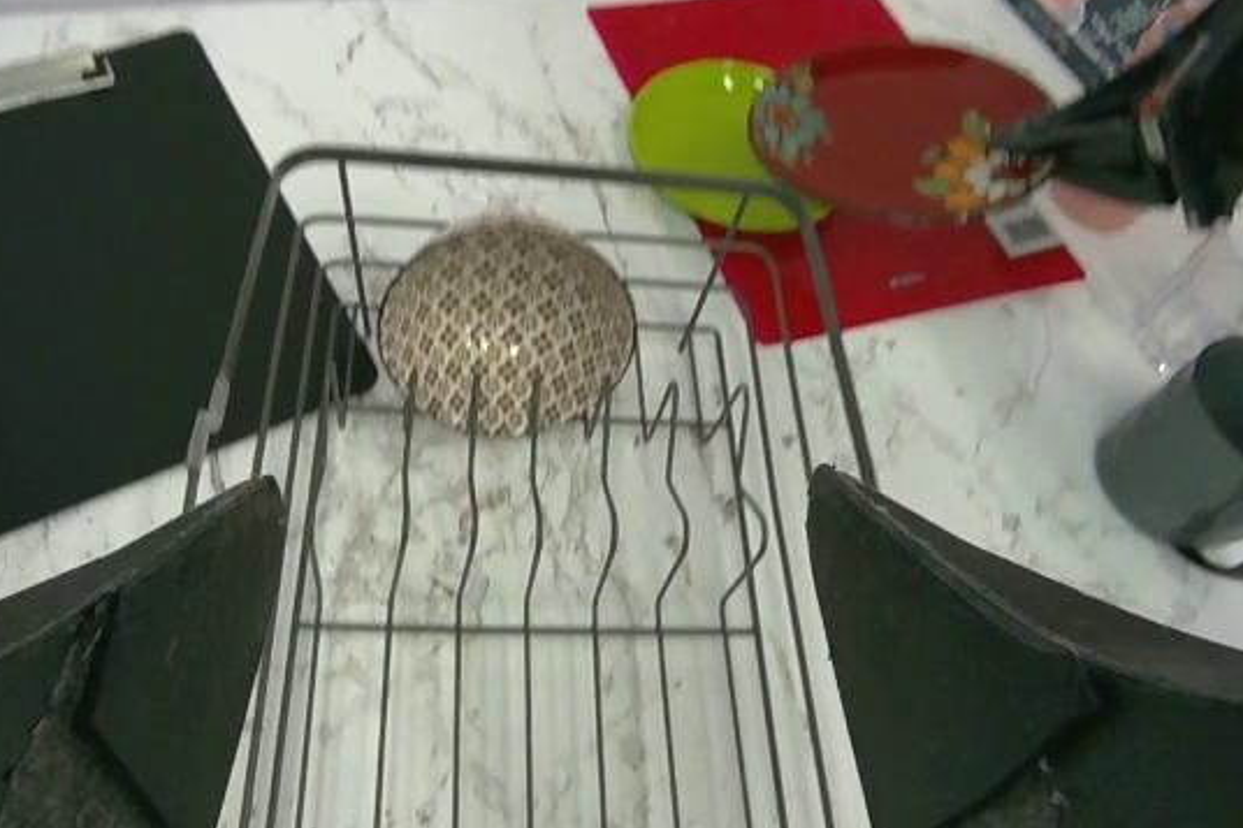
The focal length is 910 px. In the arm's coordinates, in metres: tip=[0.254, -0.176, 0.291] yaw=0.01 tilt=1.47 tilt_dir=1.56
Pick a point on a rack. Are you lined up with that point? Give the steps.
Rack: at (536, 720)
Where the gripper would land if lowered vertically: (447, 801)
Offset right in the image ≈ 0.037 m
Offset up in the image ≈ 0.035 m
Image right, in the arm's axes = (cos(yaw), sin(yaw)) = (cos(0.01), sin(0.01)) = (1.000, 0.010)
Image up, in the arm's axes = (-sin(yaw), cos(yaw)) = (-0.010, 1.000)
Move = offset right · image right + offset up · image up = 0.037 · (1.000, 0.010) + 0.035 · (-0.010, 1.000) = (0.037, 0.035) m
Target = tip + move = (0.254, -0.176) + (0.037, 0.035) = (0.291, -0.141) m
Distance to move = √(0.037² + 0.035²) = 0.051 m
Lined up (within 0.02 m)? 0.051 ≥ 0.02, so no
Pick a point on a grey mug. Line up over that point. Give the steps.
Grey mug: at (1193, 458)
Where the gripper would land if lowered vertically: (447, 801)
Offset right in the image ≈ 0.355 m
Offset up in the image ≈ 0.149 m
Image right, in the arm's axes = (cos(yaw), sin(yaw)) = (cos(0.01), sin(0.01)) = (1.000, 0.010)
Image up, in the arm's axes = (-sin(yaw), cos(yaw)) = (-0.010, 1.000)
Move = offset right · image right + offset up · image up = 0.355 · (1.000, 0.010) + 0.149 · (-0.010, 1.000) = (0.354, 0.153) m
Target = tip + move = (0.254, -0.176) + (0.354, 0.153) = (0.608, -0.023) m
Distance to move = √(0.354² + 0.153²) = 0.386 m
Lined up before the move (within 0.02 m)? 0.386 ≥ 0.02, so no
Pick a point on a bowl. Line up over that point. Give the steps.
Bowl: at (506, 302)
Where the gripper would land if lowered vertically: (447, 801)
Offset right in the image ≈ 0.010 m
Offset up in the image ≈ 0.189 m
Image right, in the arm's axes = (cos(yaw), sin(yaw)) = (cos(0.01), sin(0.01)) = (1.000, 0.010)
Image up, in the arm's axes = (-sin(yaw), cos(yaw)) = (-0.010, 1.000)
Move = offset right · image right + offset up · image up = 0.010 · (1.000, 0.010) + 0.189 · (-0.010, 1.000) = (0.008, 0.189) m
Target = tip + move = (0.254, -0.176) + (0.008, 0.189) = (0.262, 0.013) m
Distance to move = √(0.008² + 0.189²) = 0.189 m
Lined up before the move (within 0.02 m)? 0.189 ≥ 0.02, so no
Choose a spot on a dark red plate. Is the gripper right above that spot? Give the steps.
Dark red plate: at (877, 128)
Where the gripper would land if lowered vertically: (447, 801)
Offset right in the image ≈ 0.208 m
Offset up in the image ≈ 0.323 m
Image right, in the arm's axes = (cos(yaw), sin(yaw)) = (cos(0.01), sin(0.01)) = (1.000, 0.010)
Image up, in the arm's axes = (-sin(yaw), cos(yaw)) = (-0.010, 1.000)
Move = offset right · image right + offset up · image up = 0.208 · (1.000, 0.010) + 0.323 · (-0.010, 1.000) = (0.205, 0.325) m
Target = tip + move = (0.254, -0.176) + (0.205, 0.325) = (0.459, 0.149) m
Distance to move = √(0.205² + 0.325²) = 0.384 m
Lined up (within 0.02 m)? 0.384 ≥ 0.02, so no
